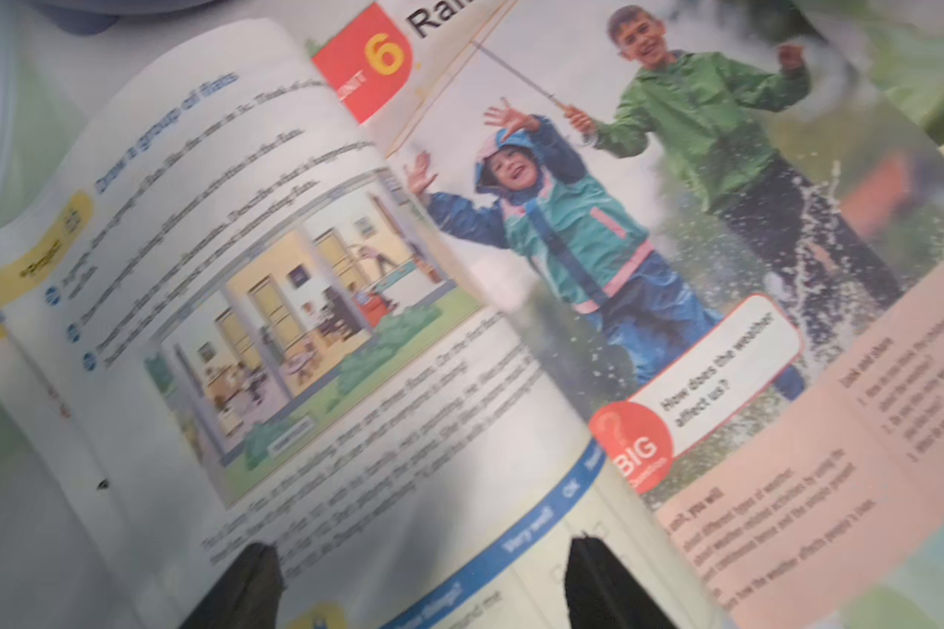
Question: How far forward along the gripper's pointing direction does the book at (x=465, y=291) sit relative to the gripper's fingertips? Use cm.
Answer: 8.8 cm

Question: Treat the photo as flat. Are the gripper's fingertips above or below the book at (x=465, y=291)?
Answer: Below

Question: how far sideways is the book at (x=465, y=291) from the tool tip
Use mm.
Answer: Right 14 mm

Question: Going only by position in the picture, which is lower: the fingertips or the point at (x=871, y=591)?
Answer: The point at (x=871, y=591)

